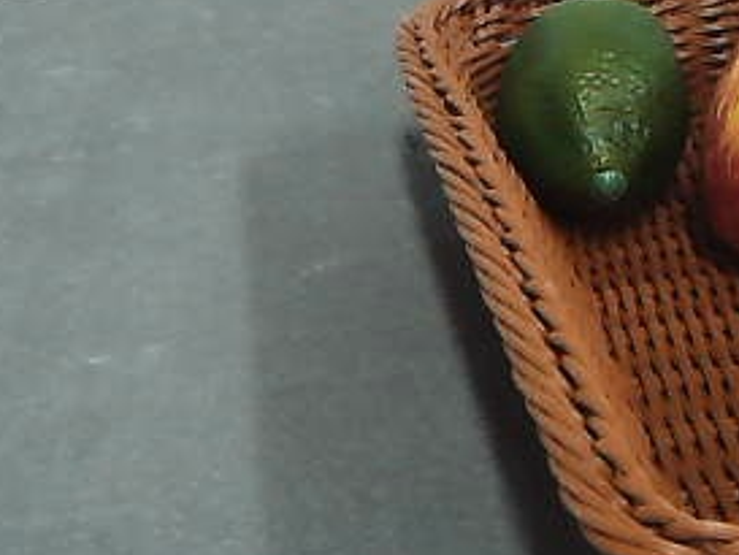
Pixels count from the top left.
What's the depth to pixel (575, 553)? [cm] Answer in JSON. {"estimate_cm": 28.5}
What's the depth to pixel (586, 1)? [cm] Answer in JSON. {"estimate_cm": 39.3}
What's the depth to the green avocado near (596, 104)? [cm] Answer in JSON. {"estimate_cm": 36.4}
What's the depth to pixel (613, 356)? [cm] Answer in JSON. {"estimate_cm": 33.4}
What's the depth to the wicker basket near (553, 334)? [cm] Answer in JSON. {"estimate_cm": 26.0}
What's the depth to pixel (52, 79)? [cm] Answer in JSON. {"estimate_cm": 57.3}
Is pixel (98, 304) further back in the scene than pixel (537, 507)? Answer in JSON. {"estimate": true}
